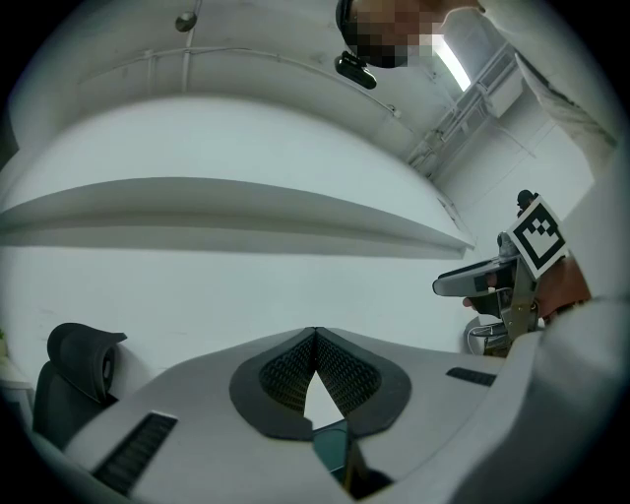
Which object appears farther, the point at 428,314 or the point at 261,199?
the point at 428,314

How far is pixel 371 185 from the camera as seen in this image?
0.760 meters

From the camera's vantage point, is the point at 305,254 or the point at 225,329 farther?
the point at 305,254

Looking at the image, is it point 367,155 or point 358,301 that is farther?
point 367,155

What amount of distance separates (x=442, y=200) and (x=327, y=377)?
294.8cm

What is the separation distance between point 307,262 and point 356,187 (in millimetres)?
430

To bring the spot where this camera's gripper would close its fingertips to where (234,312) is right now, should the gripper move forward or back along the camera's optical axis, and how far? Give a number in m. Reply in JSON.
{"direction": "forward", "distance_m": 0.265}

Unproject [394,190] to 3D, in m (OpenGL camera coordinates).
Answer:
(0.542, 0.426, -0.901)

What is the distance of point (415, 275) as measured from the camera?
806 mm

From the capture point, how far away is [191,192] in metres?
0.378

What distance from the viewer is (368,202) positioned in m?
0.632

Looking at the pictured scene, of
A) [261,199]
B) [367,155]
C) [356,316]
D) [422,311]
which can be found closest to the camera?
[261,199]

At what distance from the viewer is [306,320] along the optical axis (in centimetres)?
44.4

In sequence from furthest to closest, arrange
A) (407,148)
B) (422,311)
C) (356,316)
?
(407,148)
(422,311)
(356,316)

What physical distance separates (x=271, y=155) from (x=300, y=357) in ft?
2.207

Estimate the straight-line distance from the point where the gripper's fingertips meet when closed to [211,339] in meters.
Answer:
0.391

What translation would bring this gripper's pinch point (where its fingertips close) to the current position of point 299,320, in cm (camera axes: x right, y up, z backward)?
(-5.4, -15.6, -32.6)

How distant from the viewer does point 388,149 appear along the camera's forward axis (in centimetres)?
192.1

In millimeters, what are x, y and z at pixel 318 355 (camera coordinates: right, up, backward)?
(3, -75, -96)

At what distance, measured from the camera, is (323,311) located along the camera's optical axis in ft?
1.576

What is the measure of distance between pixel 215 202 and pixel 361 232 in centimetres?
68.3

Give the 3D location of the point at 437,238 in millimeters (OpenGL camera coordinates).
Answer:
(1082, 125, -1090)

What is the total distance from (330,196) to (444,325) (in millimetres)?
1032

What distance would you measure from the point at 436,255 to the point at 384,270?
83.2cm

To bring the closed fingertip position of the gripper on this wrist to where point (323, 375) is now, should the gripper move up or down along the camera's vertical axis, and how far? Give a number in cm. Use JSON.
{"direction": "down", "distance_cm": 3.5}

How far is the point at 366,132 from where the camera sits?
1676 mm

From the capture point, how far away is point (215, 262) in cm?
41.8
